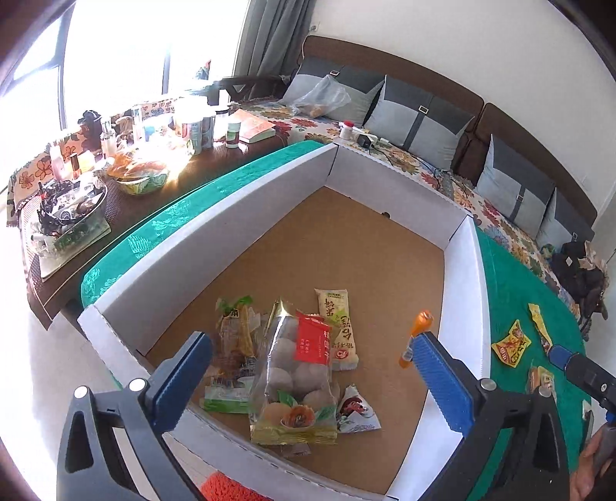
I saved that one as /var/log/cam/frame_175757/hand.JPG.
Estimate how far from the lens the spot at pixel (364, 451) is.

17.8 centimeters

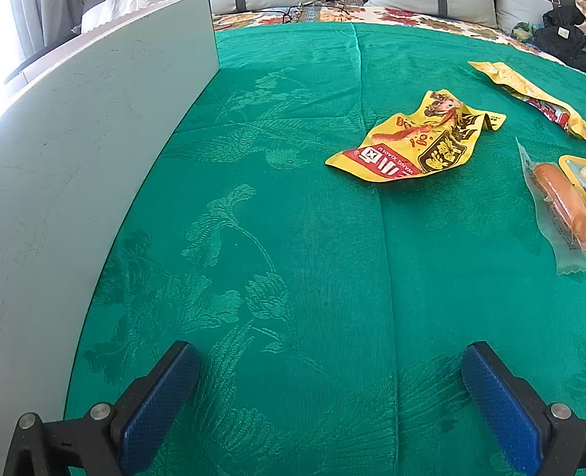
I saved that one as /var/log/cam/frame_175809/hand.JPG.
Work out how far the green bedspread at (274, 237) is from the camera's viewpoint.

14.9 centimeters

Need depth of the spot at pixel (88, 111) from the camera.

13.1 centimeters

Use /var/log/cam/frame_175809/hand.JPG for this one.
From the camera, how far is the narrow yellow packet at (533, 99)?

22.2 centimeters

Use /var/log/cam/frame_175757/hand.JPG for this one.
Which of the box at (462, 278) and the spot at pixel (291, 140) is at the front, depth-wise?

the box at (462, 278)

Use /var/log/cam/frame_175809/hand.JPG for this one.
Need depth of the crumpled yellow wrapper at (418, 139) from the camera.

16.5 centimeters

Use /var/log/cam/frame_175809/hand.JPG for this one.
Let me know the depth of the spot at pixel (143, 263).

14.8 centimeters

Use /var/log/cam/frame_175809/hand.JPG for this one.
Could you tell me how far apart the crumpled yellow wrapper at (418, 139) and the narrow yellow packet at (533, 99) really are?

19.8 centimeters

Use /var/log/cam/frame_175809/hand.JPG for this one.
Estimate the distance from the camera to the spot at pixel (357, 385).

10.2 centimeters

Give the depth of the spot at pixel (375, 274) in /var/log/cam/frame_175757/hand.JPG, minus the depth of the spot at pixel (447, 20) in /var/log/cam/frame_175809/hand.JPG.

-49.9 centimeters

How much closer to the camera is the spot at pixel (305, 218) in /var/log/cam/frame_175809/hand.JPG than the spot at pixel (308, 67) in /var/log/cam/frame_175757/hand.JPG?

99.0 centimeters

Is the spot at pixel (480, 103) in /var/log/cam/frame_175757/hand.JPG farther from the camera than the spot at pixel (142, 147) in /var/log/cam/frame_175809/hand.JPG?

yes

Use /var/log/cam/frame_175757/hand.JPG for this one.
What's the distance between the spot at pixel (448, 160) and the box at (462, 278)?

115.7 centimeters

